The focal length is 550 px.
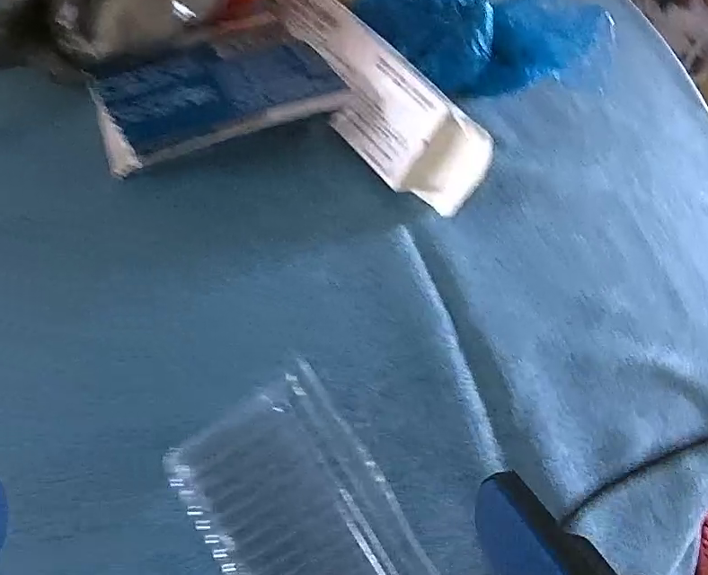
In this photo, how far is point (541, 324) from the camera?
232mm

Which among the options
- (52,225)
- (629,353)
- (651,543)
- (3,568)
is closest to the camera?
(3,568)

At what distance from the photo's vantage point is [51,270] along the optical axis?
17.4cm

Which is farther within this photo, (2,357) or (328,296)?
(328,296)

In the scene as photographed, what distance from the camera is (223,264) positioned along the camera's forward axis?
0.196 metres

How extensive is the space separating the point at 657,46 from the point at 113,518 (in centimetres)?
57.8

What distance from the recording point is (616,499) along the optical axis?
20.7 cm

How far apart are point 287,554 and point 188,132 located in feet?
0.476

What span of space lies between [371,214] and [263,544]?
0.135m

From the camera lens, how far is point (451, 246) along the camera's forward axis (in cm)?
23.4

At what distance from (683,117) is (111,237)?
441mm

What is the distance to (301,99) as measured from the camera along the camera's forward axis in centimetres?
19.7

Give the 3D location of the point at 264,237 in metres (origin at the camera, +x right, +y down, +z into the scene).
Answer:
(-0.034, -0.019, 0.207)

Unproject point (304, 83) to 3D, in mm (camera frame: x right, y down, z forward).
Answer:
(-16, -78, 200)

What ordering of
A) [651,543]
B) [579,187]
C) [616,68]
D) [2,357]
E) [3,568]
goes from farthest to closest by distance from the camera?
[616,68]
[579,187]
[651,543]
[2,357]
[3,568]

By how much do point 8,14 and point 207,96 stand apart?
0.299ft

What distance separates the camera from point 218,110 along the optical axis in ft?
0.610

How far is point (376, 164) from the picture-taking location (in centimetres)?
21.8

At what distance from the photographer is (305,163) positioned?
23.0 cm

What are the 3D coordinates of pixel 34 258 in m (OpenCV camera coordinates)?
(-0.113, -0.012, 0.174)

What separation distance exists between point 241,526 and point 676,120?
1.405 feet

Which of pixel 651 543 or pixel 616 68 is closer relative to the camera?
pixel 651 543

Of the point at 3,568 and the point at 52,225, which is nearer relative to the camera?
the point at 3,568
